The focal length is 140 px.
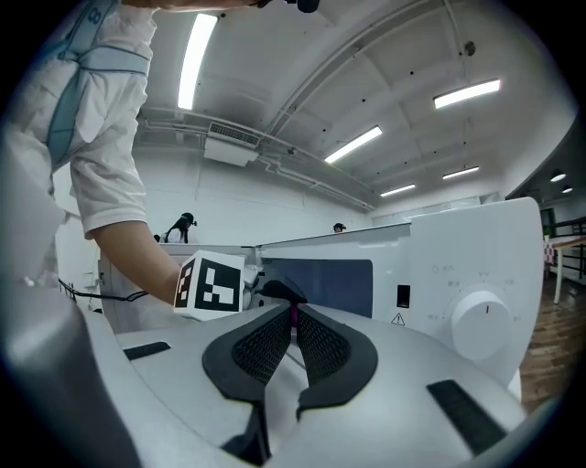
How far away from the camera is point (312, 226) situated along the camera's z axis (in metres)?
3.74

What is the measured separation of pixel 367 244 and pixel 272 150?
3223mm

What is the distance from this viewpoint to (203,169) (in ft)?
7.52

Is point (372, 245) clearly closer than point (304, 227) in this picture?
Yes

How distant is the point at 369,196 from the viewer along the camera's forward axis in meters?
5.64

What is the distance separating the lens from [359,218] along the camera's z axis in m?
5.27

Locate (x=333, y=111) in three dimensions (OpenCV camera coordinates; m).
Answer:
(0.790, -2.398, 2.108)

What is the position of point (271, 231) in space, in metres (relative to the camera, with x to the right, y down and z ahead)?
(-0.474, -0.078, 3.032)

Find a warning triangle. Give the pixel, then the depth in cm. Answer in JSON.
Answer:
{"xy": [398, 319], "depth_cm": 10.3}

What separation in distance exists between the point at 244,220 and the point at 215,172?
1.15 metres

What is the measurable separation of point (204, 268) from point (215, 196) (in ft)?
9.11

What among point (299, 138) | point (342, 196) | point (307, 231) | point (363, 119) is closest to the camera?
point (363, 119)

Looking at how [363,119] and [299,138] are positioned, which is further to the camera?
[299,138]

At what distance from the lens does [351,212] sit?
4.95 meters

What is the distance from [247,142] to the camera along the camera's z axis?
206.6 centimetres

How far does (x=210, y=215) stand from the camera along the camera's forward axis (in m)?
2.33

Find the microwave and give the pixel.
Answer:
(468,264)

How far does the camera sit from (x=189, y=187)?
214.0 cm

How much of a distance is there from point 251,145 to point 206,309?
270.0 centimetres
